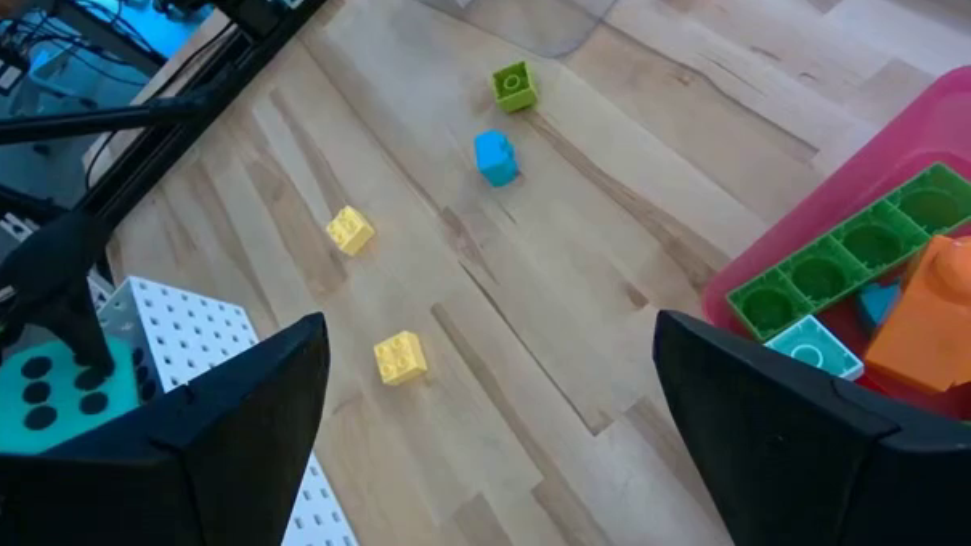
Q: To slide the teal die at <56, 400> horizontally in the image until it touches the blue block at <495, 151>, which way does the teal die at <56, 400> move, right or left?
A: right
Q: If I tell you to grab whichever is farther left in the image, which do you take, the blue block at <495, 151> or the teal die at <56, 400>?
A: the teal die
Q: Using screen coordinates where y increases downward, is the dy needed to move a cursor from the teal die at <56, 400> to the blue block at <495, 151> positive or negative?
A: negative
Q: Suppose the gripper picks items starting from the bottom of the frame and working up. Which of the blue block at <495, 151> or the teal die at <56, 400> does it pick first?
A: the teal die
